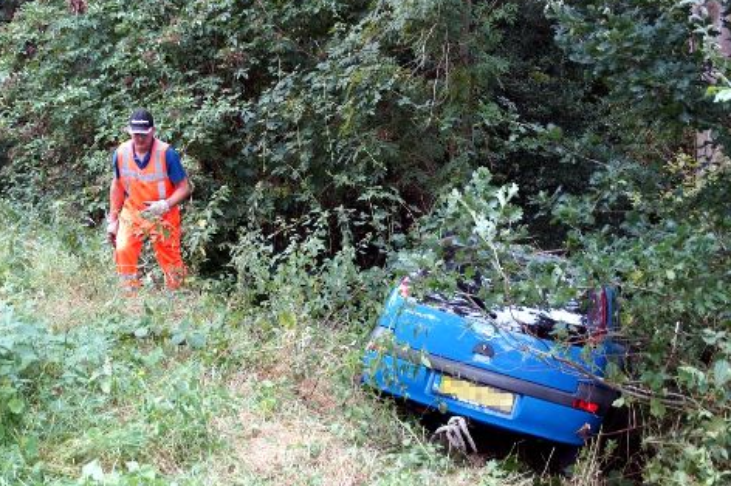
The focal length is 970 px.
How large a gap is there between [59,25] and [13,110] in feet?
4.53

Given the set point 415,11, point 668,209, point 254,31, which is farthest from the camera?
point 254,31

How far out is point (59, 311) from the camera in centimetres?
667

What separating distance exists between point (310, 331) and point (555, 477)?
1.99 meters

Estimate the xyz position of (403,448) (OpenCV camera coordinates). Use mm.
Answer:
(212, 1144, 5384)

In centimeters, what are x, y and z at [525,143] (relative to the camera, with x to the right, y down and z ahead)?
(96, -60, 577)

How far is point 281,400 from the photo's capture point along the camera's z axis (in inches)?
223

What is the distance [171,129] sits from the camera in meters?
10.9

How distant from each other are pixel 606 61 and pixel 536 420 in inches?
79.6

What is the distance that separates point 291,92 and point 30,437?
703cm

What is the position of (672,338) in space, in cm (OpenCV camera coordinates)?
(158, 49, 490)

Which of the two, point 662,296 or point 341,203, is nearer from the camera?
point 662,296

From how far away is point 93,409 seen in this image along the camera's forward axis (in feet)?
16.5

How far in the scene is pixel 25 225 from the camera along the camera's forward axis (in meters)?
10.1

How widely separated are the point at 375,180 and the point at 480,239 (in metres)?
5.29

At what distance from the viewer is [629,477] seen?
17.7 feet

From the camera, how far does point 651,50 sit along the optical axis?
488 cm

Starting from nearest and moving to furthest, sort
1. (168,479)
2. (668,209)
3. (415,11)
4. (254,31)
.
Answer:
(168,479)
(668,209)
(415,11)
(254,31)

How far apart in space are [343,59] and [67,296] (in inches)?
176

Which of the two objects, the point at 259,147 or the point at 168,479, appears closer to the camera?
the point at 168,479

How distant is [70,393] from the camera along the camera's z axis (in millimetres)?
5077

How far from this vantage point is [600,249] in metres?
5.23
